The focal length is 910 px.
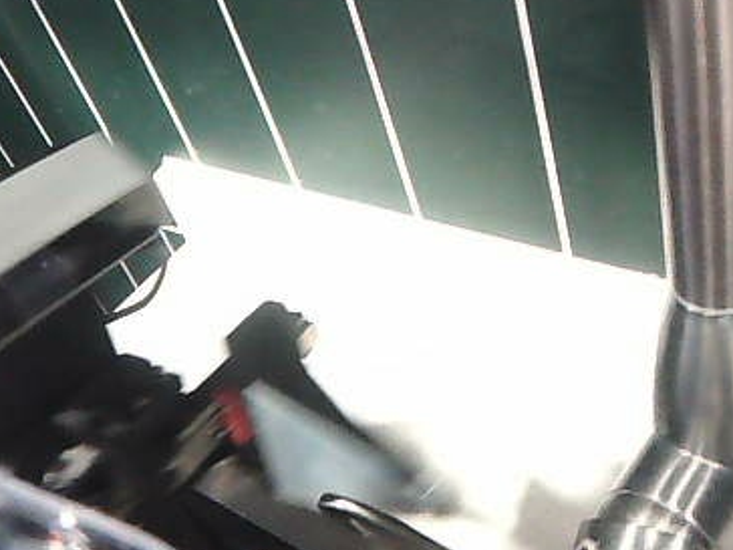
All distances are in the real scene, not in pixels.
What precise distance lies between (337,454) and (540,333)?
0.18m

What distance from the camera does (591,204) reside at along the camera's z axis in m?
0.35

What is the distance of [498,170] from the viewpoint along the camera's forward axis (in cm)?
37.0

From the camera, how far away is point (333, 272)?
0.49 metres

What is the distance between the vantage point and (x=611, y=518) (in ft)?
0.82

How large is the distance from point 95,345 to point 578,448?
20.6cm

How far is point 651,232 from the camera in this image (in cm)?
34.3

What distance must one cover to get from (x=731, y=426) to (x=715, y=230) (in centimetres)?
6.5

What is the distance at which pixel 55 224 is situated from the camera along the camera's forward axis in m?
0.21

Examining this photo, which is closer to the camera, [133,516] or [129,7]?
[133,516]

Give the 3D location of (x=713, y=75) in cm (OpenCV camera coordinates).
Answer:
(7.0, -4.0, 18.3)

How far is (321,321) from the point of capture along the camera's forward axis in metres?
0.48

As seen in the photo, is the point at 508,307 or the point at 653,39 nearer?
the point at 653,39

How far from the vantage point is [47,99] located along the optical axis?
576mm

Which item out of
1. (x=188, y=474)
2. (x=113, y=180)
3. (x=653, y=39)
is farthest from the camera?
(x=188, y=474)

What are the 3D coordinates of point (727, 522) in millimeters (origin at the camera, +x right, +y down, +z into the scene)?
(98, 67, 252)

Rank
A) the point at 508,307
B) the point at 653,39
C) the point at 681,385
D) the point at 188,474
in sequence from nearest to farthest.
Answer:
the point at 653,39
the point at 681,385
the point at 188,474
the point at 508,307

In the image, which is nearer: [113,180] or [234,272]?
[113,180]

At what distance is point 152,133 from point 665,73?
0.39 metres

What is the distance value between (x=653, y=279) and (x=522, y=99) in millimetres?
90

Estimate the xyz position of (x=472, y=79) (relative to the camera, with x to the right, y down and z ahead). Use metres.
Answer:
(0.040, -0.074, 0.344)

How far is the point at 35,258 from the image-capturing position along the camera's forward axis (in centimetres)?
20.3

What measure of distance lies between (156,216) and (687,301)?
0.449 ft
